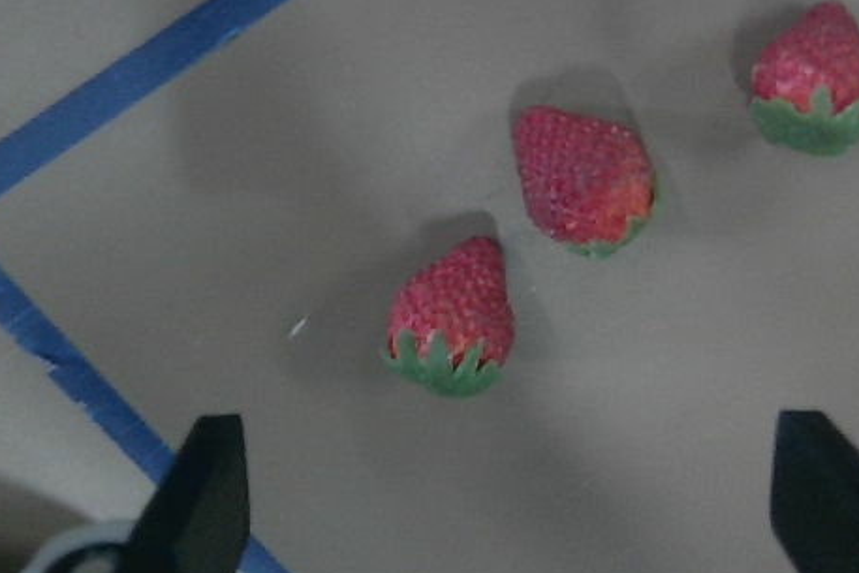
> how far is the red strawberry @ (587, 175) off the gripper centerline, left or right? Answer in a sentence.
My estimate is 1.9 centimeters right.
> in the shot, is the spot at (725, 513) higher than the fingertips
No.
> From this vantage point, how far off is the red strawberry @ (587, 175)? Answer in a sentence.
It's 19.7 centimeters away.
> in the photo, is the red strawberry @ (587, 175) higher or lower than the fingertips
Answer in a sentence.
The red strawberry @ (587, 175) is higher in the photo.
